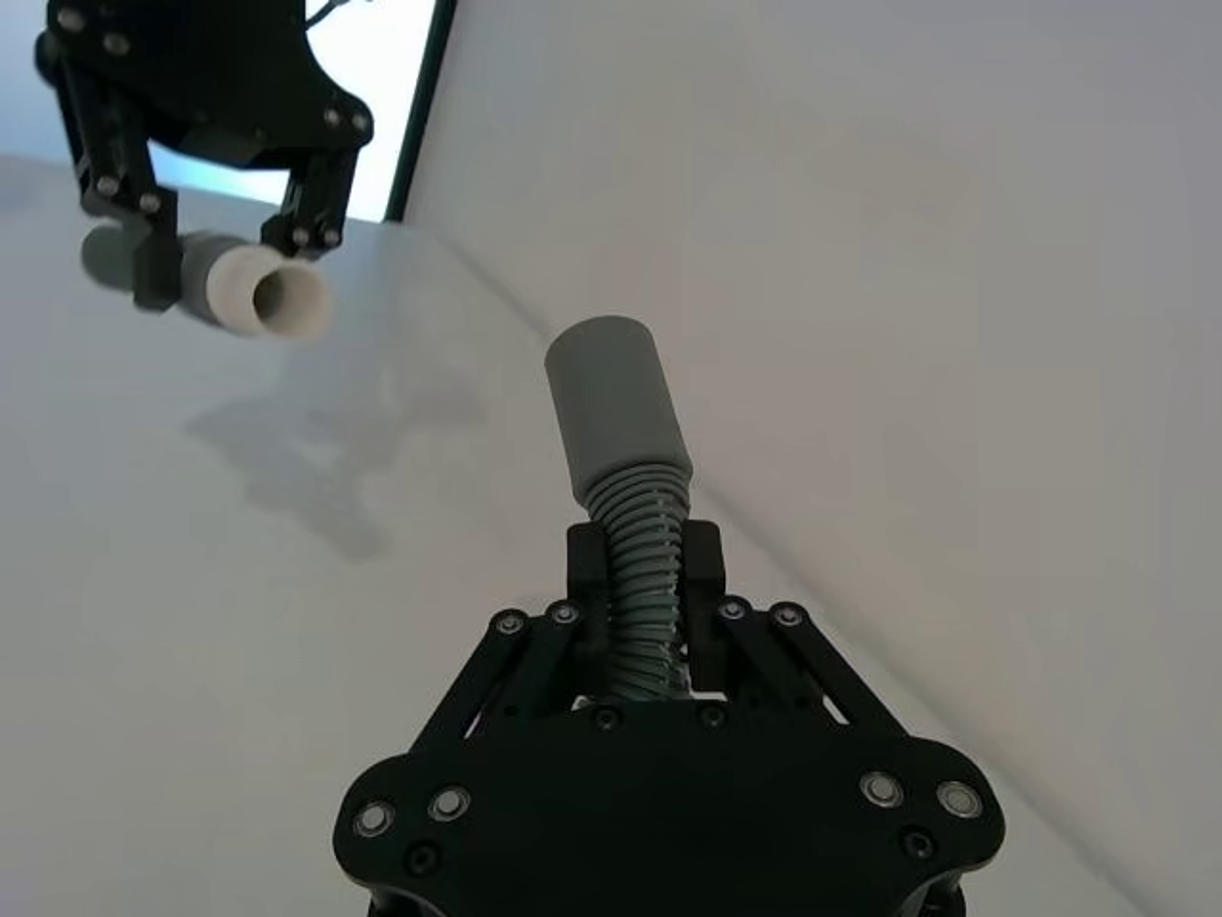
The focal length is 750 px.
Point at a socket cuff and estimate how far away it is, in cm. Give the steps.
Position in the image: (615, 404)
Endpoints: (558, 419), (666, 388)
Size in the image = √((666 − 558)² + (419 − 388)²) = 112 px
True size ≈ 2.8 cm
Distance = focal length × true size / size in the image = 750 × 2.8 / 112 = 18.8 cm
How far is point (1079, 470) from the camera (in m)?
0.405
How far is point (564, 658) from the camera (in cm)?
14.8
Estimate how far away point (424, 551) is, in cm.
40.7
